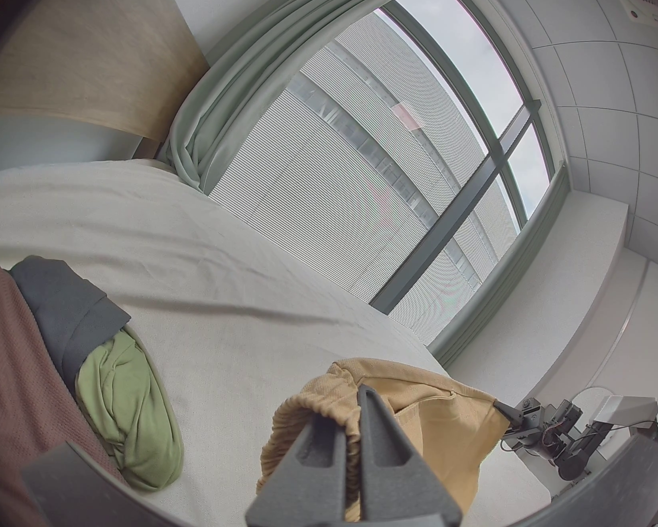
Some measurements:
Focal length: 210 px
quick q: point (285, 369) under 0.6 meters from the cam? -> Yes.
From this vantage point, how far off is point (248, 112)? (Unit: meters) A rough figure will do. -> ~0.76 meters.
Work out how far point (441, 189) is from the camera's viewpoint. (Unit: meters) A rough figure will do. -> ~1.31 meters.
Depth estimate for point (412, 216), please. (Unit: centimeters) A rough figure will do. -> ~133 centimeters.
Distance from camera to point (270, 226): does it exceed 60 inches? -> No.
